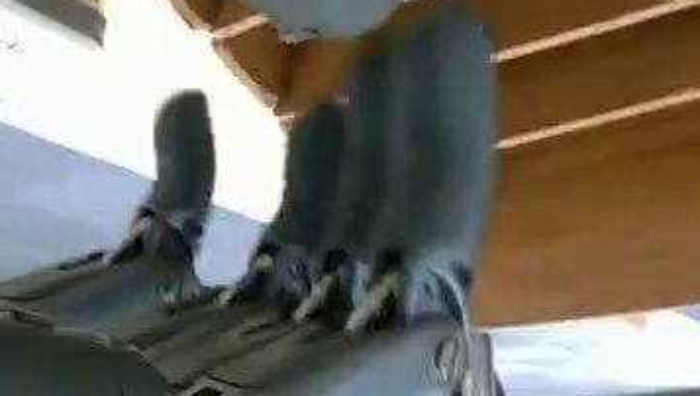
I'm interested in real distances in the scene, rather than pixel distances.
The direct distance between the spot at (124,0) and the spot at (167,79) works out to 6.6 centimetres.
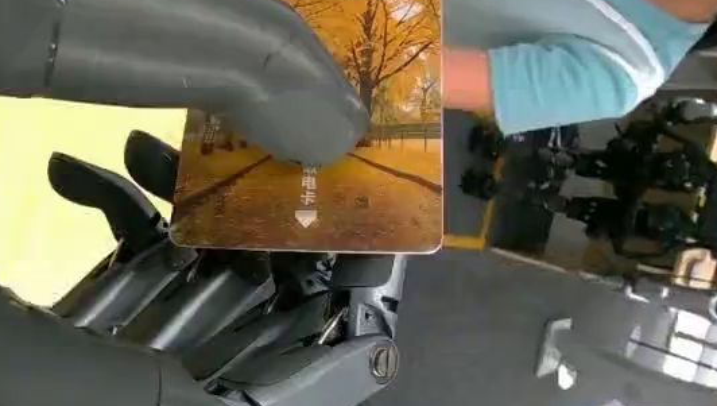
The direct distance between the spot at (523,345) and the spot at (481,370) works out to 40.1 centimetres.
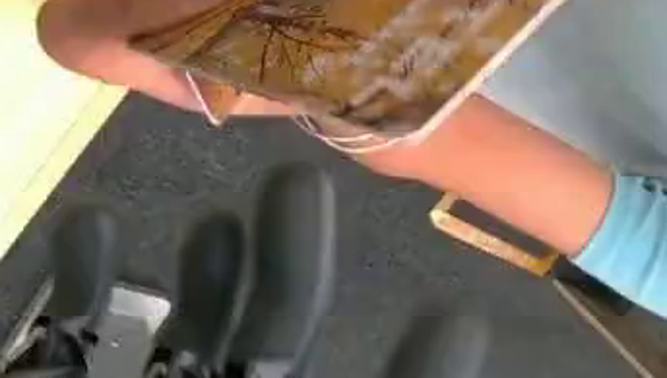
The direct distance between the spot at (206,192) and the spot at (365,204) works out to 42.9 centimetres.
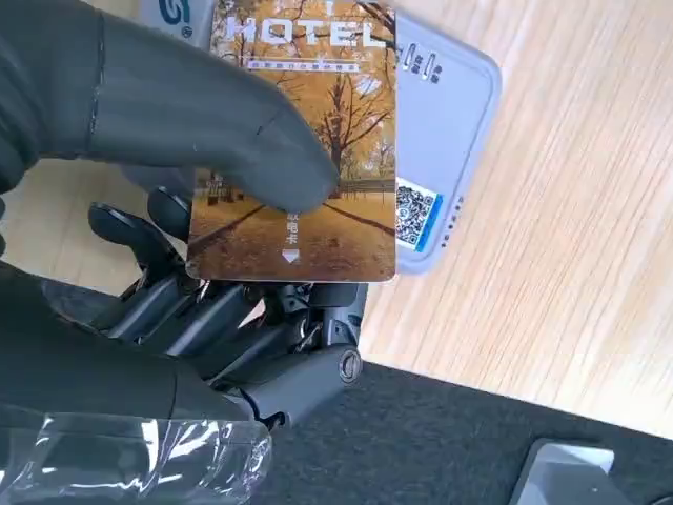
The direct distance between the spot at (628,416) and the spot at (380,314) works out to 17.9 centimetres.
